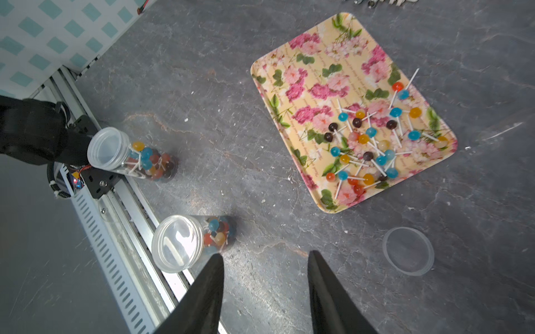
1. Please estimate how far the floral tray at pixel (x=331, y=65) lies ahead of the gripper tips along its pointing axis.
It's 32.0 cm.
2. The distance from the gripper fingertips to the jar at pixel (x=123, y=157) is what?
approx 25.9 cm
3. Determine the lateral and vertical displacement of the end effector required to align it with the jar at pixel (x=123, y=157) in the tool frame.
It's 19.5 cm to the left and 2.2 cm down in the gripper's frame.
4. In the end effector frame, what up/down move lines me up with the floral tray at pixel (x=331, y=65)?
Moving 8.2 cm up aligns it.
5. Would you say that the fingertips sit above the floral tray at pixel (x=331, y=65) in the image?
No.
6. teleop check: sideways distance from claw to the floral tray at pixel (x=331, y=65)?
My estimate is 12.3 cm to the right.
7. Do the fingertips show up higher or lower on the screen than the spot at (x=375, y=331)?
In the picture, the fingertips appear higher than the spot at (x=375, y=331).
